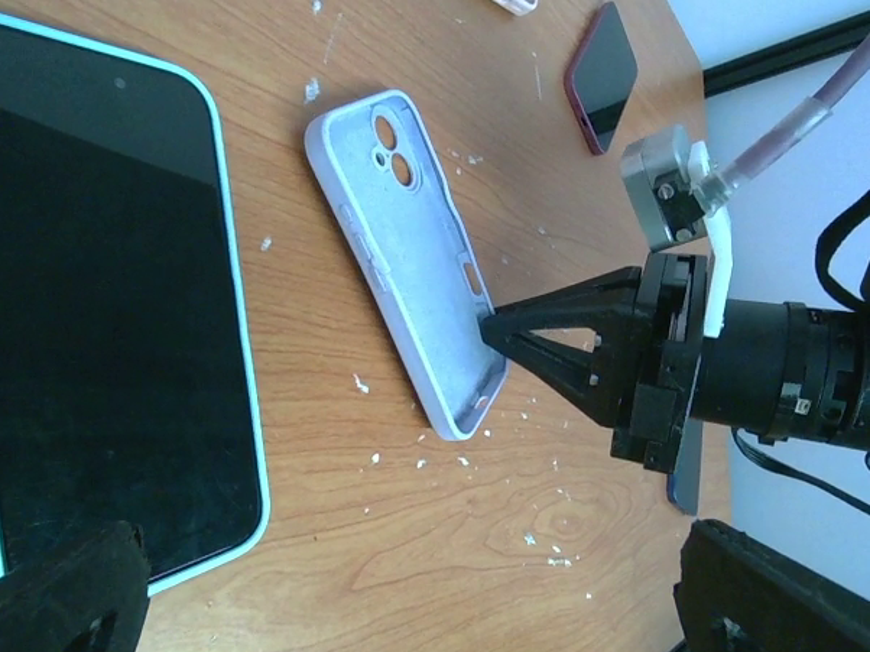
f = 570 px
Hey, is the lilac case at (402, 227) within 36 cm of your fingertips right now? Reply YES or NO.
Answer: YES
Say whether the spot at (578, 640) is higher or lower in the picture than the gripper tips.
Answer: lower
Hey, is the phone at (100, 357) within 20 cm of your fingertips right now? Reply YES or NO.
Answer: YES
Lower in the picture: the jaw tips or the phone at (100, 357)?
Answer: the jaw tips
